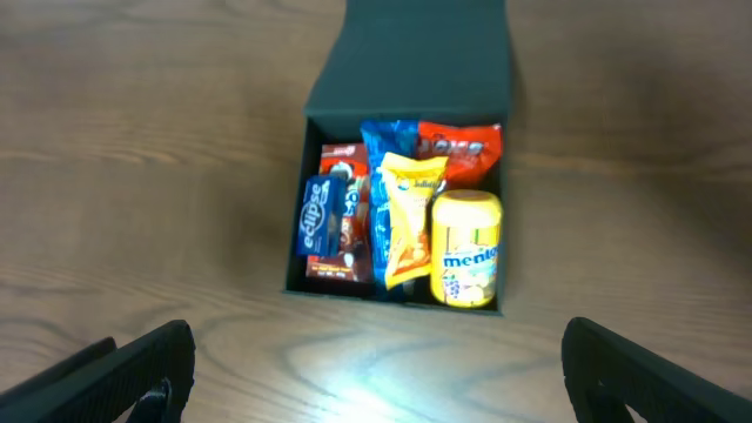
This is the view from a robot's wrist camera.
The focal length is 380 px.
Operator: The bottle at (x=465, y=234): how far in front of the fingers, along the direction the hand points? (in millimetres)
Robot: Around 209 millimetres.
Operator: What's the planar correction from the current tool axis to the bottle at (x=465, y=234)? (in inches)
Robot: 3.0 inches right / 3.1 inches down.
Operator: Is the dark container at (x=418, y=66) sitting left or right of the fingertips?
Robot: Right.
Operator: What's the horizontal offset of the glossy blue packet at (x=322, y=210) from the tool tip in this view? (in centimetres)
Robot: 4.9 centimetres left.
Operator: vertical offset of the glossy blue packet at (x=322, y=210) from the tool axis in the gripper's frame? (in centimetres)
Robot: 7.9 centimetres down.
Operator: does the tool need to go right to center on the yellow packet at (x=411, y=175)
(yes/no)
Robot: Yes.
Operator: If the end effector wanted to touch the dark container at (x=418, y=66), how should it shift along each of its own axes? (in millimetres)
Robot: 47 millimetres right / 42 millimetres up / 361 millimetres forward.
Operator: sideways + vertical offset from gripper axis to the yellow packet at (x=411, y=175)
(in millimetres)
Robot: 32 millimetres right / 39 millimetres down.
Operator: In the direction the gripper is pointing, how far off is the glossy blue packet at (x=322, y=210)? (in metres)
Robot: Around 0.254 metres.
